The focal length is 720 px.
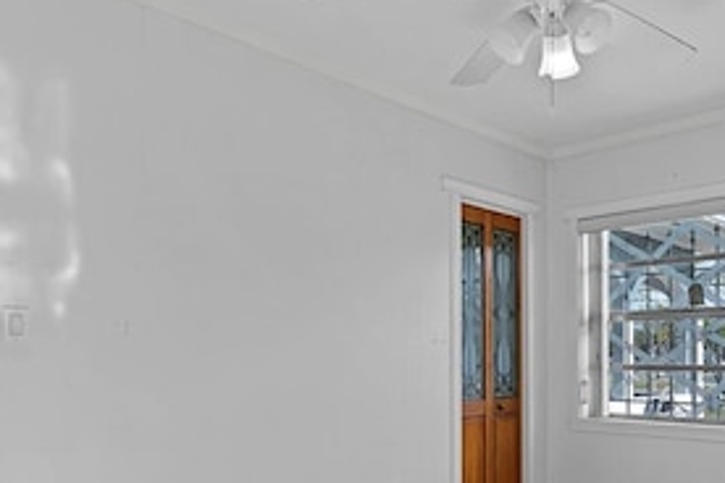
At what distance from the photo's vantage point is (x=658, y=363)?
4145 mm

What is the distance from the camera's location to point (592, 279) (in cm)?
453

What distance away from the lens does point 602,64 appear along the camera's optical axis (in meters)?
3.42

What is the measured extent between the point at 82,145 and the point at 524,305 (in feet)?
8.83

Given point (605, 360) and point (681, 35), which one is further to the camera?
point (605, 360)

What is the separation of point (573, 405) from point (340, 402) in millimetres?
1731

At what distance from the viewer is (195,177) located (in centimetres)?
325

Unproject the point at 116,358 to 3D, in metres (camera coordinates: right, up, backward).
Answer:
(-0.87, -0.46, -2.95)

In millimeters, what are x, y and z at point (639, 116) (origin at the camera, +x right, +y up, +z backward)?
(1614, 727, -4060)

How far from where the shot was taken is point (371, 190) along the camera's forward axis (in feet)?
12.6

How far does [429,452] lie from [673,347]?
1.63m

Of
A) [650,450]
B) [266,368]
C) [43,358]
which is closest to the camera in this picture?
[43,358]

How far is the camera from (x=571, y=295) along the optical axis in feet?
14.9

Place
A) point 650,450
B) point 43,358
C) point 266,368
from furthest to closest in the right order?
point 650,450 > point 266,368 > point 43,358

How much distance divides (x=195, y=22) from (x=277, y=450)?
1.83 metres

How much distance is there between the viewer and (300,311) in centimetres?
350

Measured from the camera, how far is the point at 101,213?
2987 millimetres

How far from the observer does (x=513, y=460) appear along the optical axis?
176 inches

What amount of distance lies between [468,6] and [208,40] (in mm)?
1103

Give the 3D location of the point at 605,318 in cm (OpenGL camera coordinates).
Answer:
(160, -50, -449)

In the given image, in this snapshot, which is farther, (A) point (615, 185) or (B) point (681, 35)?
(A) point (615, 185)

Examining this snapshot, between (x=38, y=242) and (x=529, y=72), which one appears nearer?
(x=38, y=242)

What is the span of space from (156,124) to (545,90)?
74.6 inches
